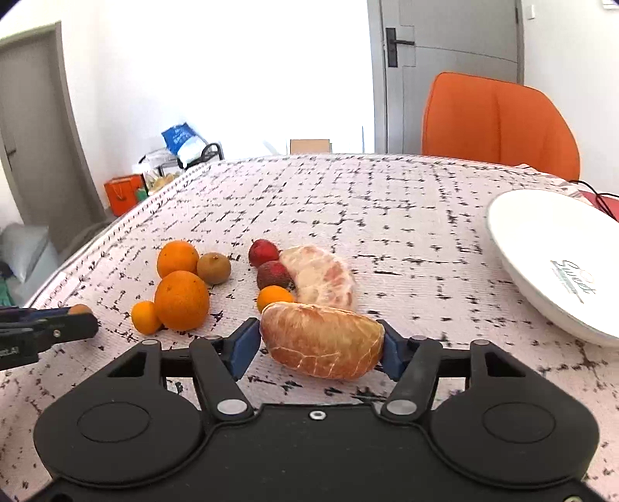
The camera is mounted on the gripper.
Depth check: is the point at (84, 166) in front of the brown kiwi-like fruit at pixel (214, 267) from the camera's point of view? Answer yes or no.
no
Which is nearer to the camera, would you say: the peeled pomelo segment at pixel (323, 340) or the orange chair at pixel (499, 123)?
For the peeled pomelo segment at pixel (323, 340) versus the orange chair at pixel (499, 123), closer to the camera is the peeled pomelo segment.
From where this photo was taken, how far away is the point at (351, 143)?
Measured from the camera, the point at (351, 143) is 62.7 in away.
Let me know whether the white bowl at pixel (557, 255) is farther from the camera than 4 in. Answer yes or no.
yes
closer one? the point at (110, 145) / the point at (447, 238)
Between the point at (110, 145) and the point at (447, 238), the lens is nearest to the point at (447, 238).
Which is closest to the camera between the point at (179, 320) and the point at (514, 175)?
Comparing the point at (179, 320) and the point at (514, 175), the smaller distance from the camera belongs to the point at (179, 320).
